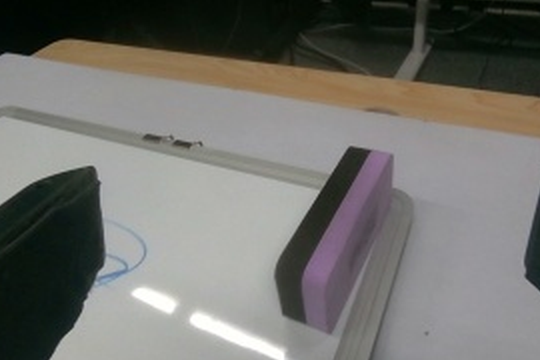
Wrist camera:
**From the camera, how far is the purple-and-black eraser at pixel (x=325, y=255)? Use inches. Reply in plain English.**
Along the camera's viewing axis, the purple-and-black eraser at pixel (x=325, y=255) is 8.6 in out.

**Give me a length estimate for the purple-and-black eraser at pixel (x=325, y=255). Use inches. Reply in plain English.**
The real-world length of the purple-and-black eraser at pixel (x=325, y=255) comes to approximately 4.4 in.

